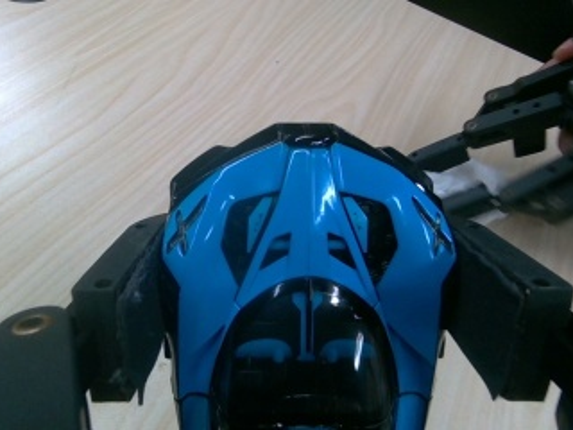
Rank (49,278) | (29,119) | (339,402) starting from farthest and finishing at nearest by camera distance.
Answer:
(29,119) > (49,278) > (339,402)

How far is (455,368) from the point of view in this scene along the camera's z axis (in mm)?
202

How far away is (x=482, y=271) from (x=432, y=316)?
0.013 meters

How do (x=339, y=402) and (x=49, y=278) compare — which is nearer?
(x=339, y=402)

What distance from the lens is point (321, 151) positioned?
80 millimetres

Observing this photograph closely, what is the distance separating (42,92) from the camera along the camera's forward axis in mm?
245

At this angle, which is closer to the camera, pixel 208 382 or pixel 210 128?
pixel 208 382

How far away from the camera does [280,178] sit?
78 millimetres

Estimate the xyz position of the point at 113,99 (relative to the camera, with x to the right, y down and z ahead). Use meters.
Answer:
(-0.116, -0.078, 0.254)

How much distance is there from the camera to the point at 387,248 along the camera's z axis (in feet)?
0.256

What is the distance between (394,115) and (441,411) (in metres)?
0.204

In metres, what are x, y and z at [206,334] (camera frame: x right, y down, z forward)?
(-0.016, 0.023, 0.075)

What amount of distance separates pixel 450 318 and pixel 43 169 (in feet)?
0.729

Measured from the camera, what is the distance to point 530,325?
68mm

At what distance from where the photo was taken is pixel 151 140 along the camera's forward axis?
0.792 ft

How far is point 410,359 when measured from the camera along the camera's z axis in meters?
0.078

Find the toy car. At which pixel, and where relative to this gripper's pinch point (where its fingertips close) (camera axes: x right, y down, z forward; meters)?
(307, 269), offset (0.001, 0.003, -0.040)

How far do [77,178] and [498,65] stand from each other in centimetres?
37.3
